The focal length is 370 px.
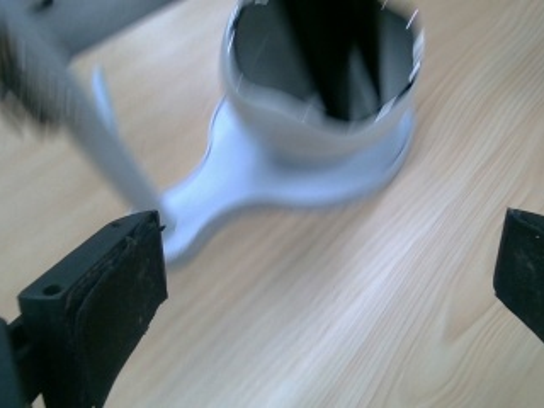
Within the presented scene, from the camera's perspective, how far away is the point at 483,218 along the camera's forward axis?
24.7 cm

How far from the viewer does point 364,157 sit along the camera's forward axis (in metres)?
0.276

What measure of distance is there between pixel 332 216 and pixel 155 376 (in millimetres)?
153

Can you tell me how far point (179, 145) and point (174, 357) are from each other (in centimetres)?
17.9

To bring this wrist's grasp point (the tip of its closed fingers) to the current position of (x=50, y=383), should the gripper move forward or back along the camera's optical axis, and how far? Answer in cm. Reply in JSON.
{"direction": "back", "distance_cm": 5.0}

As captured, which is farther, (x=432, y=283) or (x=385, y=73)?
(x=385, y=73)

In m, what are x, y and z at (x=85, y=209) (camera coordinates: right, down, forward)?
(-0.149, 0.005, 0.302)

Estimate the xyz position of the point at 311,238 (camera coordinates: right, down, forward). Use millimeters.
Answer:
(28, 24, 258)

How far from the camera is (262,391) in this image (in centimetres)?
20.7

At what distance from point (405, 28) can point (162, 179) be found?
21.6 cm

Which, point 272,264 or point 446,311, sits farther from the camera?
point 272,264

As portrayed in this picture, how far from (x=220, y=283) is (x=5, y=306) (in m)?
0.151

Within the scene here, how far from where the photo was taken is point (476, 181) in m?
0.265

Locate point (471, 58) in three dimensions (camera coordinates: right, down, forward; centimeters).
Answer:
(19.1, -13.9, 34.2)

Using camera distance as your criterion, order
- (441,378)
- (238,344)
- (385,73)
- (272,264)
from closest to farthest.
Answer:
(441,378), (238,344), (272,264), (385,73)

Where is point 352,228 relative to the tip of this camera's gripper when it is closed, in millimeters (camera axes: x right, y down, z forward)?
(42, 10, 145)

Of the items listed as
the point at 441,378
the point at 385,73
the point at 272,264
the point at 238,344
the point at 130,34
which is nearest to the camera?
the point at 441,378

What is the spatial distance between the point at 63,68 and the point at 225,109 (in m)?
0.175

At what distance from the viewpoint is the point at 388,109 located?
220 millimetres

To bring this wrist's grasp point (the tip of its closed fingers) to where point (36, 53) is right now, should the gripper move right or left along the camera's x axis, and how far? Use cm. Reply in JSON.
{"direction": "left", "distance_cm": 10.8}

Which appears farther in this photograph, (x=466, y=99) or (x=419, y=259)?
(x=466, y=99)

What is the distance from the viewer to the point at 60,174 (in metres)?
0.330

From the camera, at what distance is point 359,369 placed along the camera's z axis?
20.6 cm

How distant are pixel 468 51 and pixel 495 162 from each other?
14.0 centimetres

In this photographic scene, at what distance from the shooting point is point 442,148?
28.7 centimetres

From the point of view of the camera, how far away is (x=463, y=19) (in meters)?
0.378

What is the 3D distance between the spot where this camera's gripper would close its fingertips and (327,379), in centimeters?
13.1
